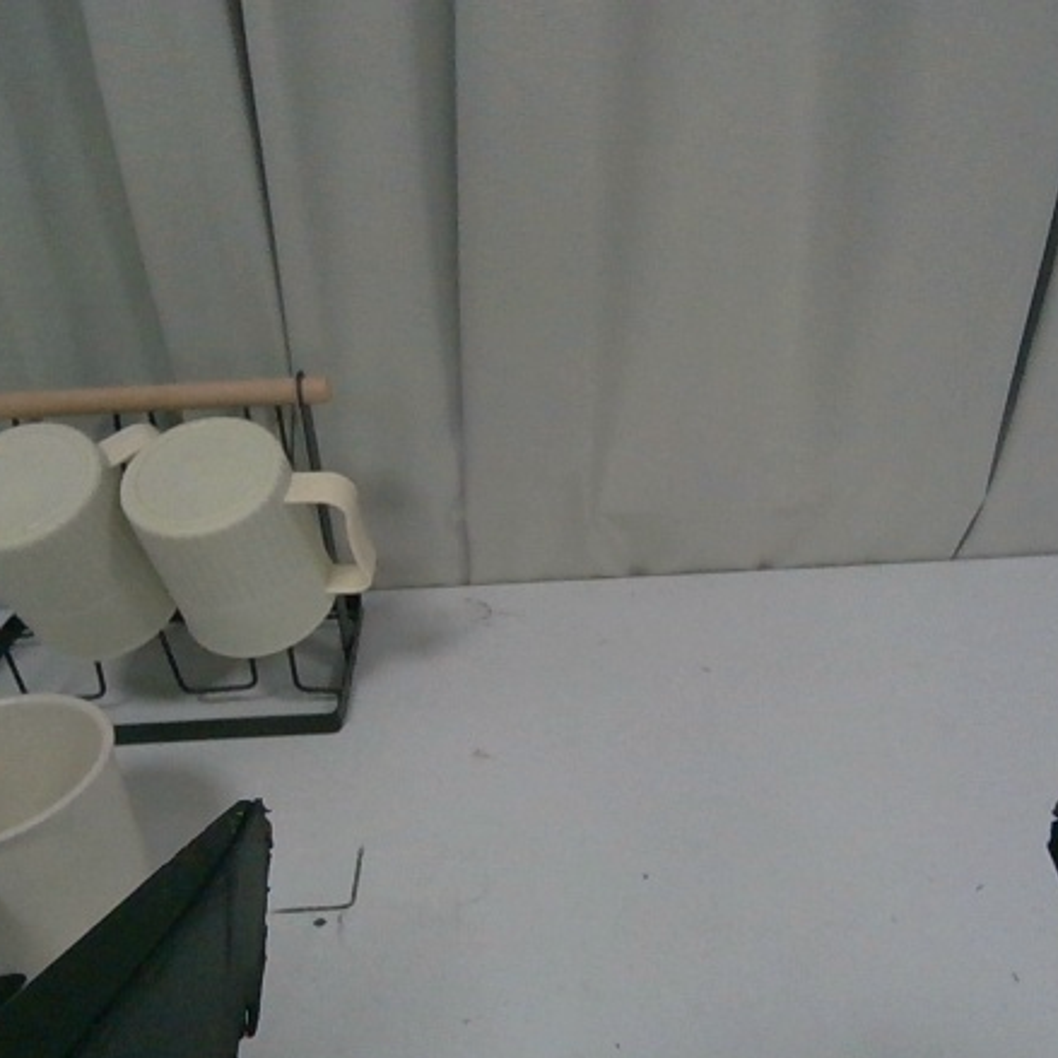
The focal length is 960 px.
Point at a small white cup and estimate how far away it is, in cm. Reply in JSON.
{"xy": [27, 504], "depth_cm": 41.1}
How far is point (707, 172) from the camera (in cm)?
48.9
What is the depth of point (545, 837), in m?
0.445
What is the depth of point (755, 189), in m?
0.495
